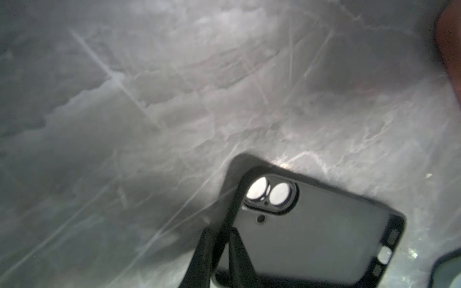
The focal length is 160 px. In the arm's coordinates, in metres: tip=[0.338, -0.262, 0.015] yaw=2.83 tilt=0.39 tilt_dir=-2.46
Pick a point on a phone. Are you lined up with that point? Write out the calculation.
Phone: at (319, 235)
Spot straight below the gripper: (218, 233)
Gap right in the image: about 0.078 m
Gap up in the image: about -0.016 m
Image right, in the arm's axes = (cos(yaw), sin(yaw)) = (cos(2.83), sin(2.83)) = (-0.952, 0.307)
Image up, in the arm's axes = (-sin(yaw), cos(yaw)) = (-0.307, -0.952)
Move = gap right * image right + gap up * image up = 0.078 * (-0.952, 0.307) + (-0.016) * (-0.307, -0.952) = (-0.069, 0.039) m
New position = tip + move = (0.338, -0.262) + (-0.069, 0.039) = (0.269, -0.223) m
Length of the move = sqrt((-0.069)^2 + 0.039^2) = 0.079 m
Lined up (within 0.02 m)? 0.079 >= 0.02, so no
